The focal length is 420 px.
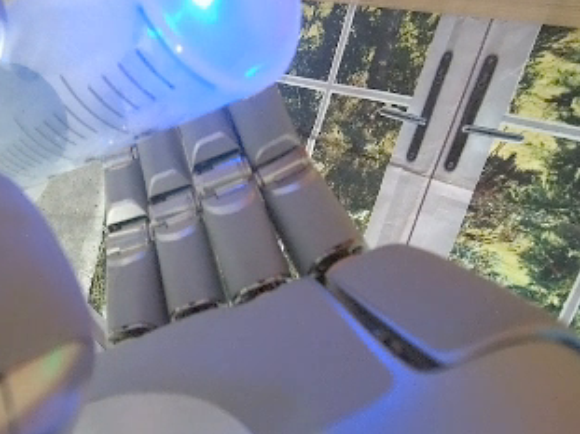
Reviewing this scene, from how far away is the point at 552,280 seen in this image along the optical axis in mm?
521

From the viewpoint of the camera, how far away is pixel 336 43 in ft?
2.088

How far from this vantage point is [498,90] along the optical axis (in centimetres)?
54.3

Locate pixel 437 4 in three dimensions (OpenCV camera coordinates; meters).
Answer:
(0.160, -0.226, 0.542)

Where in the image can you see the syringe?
(153, 0)

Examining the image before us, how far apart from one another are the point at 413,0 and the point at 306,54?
16.1 cm

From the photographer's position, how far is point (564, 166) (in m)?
0.518

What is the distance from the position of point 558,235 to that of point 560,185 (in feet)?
0.158

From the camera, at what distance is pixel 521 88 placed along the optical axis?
535 millimetres

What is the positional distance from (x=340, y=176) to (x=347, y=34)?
0.184m

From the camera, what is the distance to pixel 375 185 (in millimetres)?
608

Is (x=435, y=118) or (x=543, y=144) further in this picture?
(x=435, y=118)

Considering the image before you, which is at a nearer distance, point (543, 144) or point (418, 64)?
point (543, 144)

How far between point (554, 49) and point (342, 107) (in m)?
0.227

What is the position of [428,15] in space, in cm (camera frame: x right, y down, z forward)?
(16.0, -23.0, 57.9)

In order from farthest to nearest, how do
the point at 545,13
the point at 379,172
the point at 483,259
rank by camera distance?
1. the point at 379,172
2. the point at 483,259
3. the point at 545,13

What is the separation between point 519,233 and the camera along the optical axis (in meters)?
0.535

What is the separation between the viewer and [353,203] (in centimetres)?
62.2
